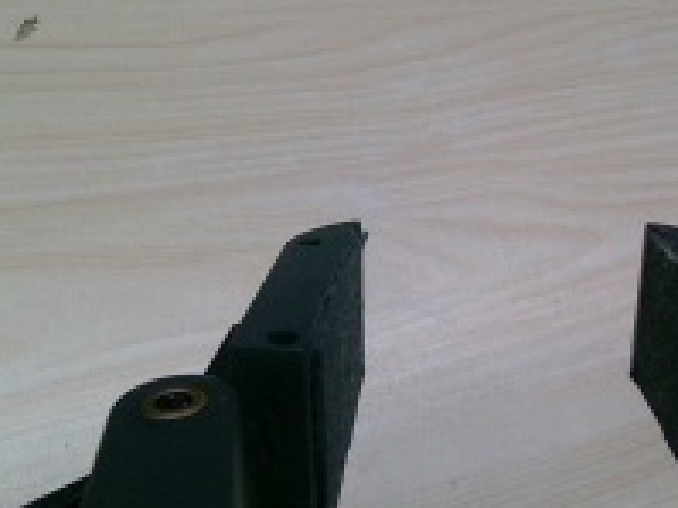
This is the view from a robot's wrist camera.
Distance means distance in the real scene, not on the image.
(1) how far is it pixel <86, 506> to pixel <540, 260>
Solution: 219 mm.
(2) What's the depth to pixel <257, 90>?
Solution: 298 mm.
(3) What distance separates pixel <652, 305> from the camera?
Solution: 104 mm.
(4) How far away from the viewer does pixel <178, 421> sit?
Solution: 73 mm.
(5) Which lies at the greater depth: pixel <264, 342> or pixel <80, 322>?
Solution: Pixel <80, 322>.
